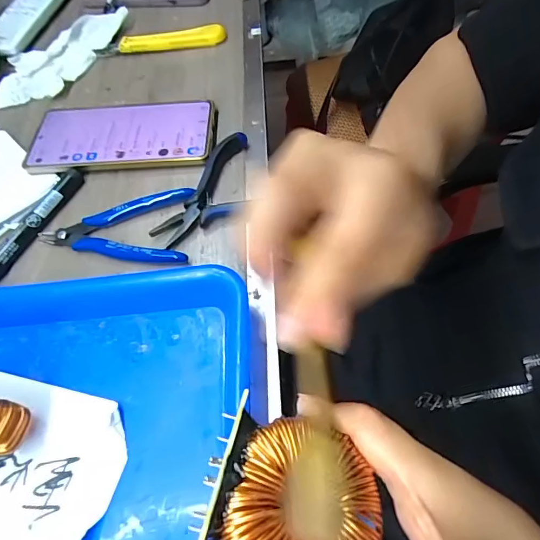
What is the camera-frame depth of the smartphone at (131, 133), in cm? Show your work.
Edges: (30, 144), (214, 132)
Real size parallel to the image plane ~ 16.8 cm
Apparent size = sqrt((214 - 30)**2 + (144 - 132)**2) = 184 px
Focal length ~ 410 px
Depth = focal length * real size / apparent size = 410 * 16.8 / 184 = 37.4 cm
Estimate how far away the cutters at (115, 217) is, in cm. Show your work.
Edges: (39, 236), (195, 191)
Real size parallel to the image plane ~ 12.9 cm
Apparent size = sqrt((195 - 39)**2 + (236 - 191)**2) = 162 px
Depth = focal length * real size / apparent size = 410 * 12.9 / 162 = 32.6 cm
